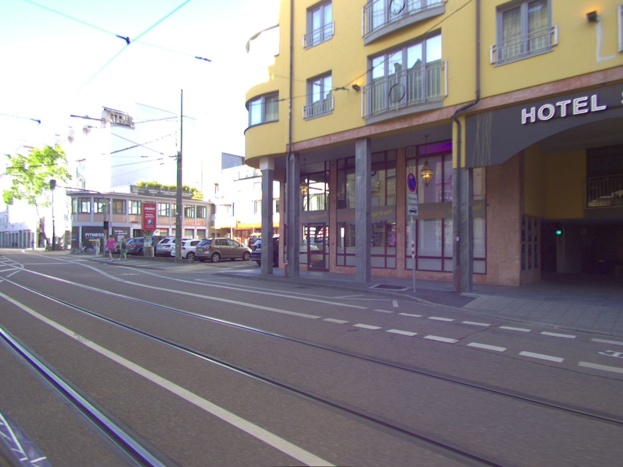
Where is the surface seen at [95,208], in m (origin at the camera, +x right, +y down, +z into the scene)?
(-23.69, -2.62, 42.84)

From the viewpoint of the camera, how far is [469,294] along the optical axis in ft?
35.0

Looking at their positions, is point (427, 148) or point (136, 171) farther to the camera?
point (136, 171)

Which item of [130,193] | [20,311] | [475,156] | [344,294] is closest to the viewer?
[20,311]

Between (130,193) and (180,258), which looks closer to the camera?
(180,258)

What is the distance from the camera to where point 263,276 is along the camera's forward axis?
16266 millimetres

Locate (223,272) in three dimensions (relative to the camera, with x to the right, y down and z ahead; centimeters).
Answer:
(-441, 189, 1963)

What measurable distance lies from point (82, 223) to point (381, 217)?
126 ft

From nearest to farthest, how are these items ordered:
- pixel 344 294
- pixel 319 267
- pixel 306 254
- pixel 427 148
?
pixel 344 294
pixel 427 148
pixel 306 254
pixel 319 267

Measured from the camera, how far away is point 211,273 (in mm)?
19311

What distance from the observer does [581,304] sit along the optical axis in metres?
8.89

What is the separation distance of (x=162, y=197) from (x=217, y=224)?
7.46 metres

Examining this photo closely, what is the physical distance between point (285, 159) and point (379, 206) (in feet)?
15.7

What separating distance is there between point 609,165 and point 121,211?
4970 cm

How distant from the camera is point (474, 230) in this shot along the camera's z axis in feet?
36.7

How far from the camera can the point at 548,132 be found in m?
9.60

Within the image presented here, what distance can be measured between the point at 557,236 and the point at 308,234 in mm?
11763

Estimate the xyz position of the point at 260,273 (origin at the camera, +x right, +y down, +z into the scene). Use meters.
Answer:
(-2.24, 1.73, 17.09)

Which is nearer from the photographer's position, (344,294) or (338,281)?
(344,294)

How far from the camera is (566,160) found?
49.7 ft

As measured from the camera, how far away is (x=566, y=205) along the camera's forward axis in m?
15.1

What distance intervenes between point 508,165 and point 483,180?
0.94 metres

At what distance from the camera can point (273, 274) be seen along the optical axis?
1684 centimetres
